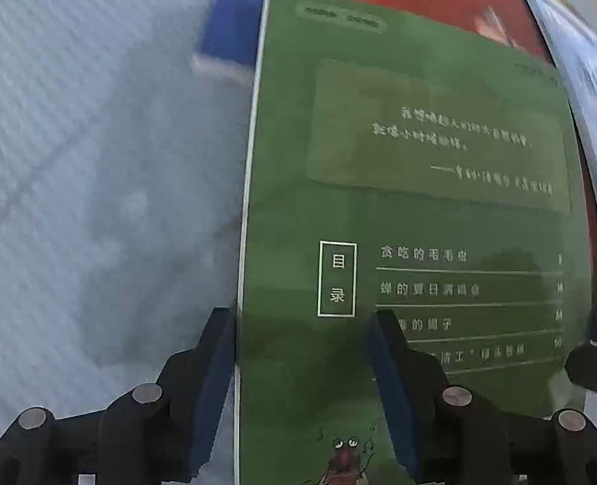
How far from the camera would you say pixel <219, 142> is, in inches?
Answer:
around 5.4 in
Please report the distance between the lens and pixel <89, 46>. Use inches.
Answer:
around 5.2 in
What's the distance from my viewpoint to pixel <570, 178>, in inches?
Answer:
around 6.2 in
Which lies at a shorter distance from the camera: pixel <469, 187> or pixel <28, 259>?
Answer:
pixel <28, 259>
How far would I have to move to get from pixel <388, 301> to pixel <570, 178> in a straight line, in inches?
Answer:
around 4.6 in
